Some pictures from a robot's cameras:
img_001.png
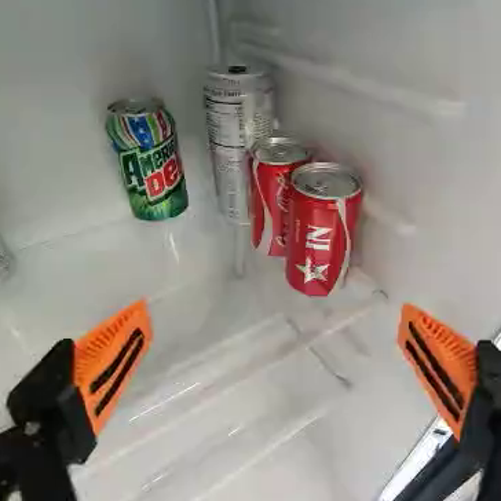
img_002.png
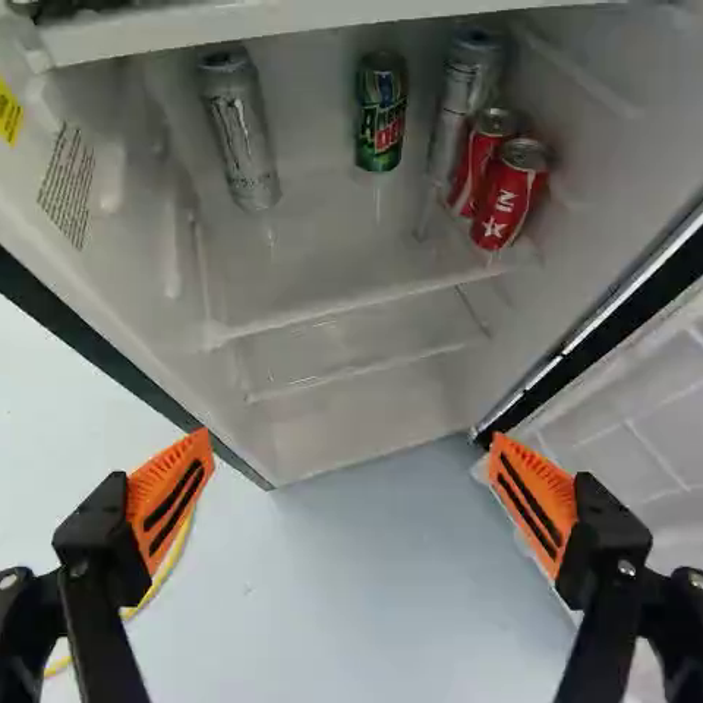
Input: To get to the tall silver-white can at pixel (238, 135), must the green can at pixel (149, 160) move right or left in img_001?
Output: Right.
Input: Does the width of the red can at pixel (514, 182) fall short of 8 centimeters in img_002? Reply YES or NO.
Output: YES.
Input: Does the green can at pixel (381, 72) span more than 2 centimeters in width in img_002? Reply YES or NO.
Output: YES.
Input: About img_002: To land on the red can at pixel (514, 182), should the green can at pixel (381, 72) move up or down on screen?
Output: Down.
